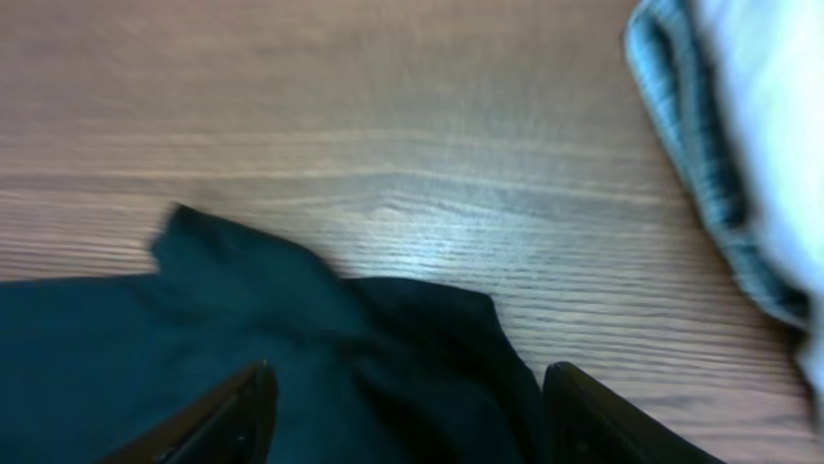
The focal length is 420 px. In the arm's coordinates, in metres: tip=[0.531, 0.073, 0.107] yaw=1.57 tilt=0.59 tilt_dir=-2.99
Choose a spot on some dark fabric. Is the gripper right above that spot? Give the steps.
Dark fabric: at (407, 386)
Where the gripper would land: (431, 335)
Offset right in the image ≈ -0.011 m
Offset up in the image ≈ -0.025 m
Image right, in the arm's axes = (cos(yaw), sin(yaw)) = (cos(1.57), sin(1.57)) = (0.001, 1.000)
Image up, in the arm's axes = (-sin(yaw), cos(yaw)) = (-1.000, 0.001)
Move = offset right · image right + offset up · image up = -0.011 · (0.001, 1.000) + (-0.025) · (-1.000, 0.001) = (0.025, -0.011) m
Target = tip + move = (0.531, 0.073) + (0.025, -0.011) = (0.556, 0.062) m
Length of the move = √(0.025² + (-0.011)²) = 0.027 m
Lined up (within 0.02 m)? 0.027 ≥ 0.02, so no
